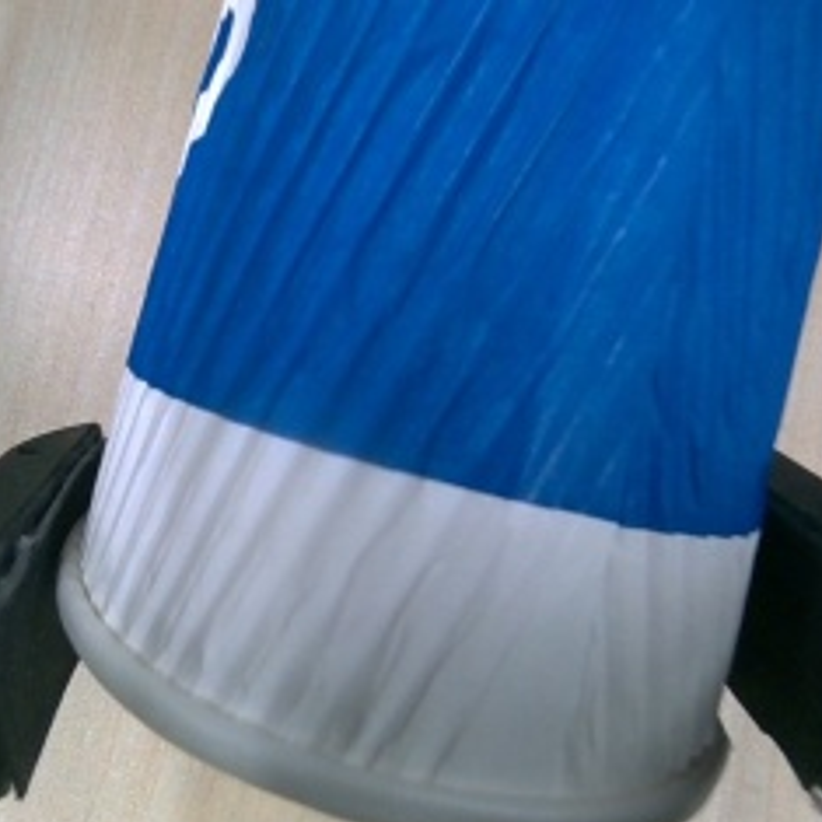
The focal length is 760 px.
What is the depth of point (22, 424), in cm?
16.4
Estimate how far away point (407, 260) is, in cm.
6.7
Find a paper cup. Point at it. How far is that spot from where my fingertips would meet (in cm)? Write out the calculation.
Where the fingertips would meet: at (373, 469), depth ≈ 11.4 cm
Paper cup: at (407, 568), depth ≈ 5.8 cm
Forward = object depth - fingertip depth = 5.8 - 11.4 = -5.6 cm
Right of the fingertips ≈ -0.2 cm
Down from the fingertips ≈ 0.4 cm
Straight-line distance = √(forward² + right² + down²) = √((-5.6)² + (-0.2)² + 0.4²) = 5.6 cm
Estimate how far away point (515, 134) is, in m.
0.065
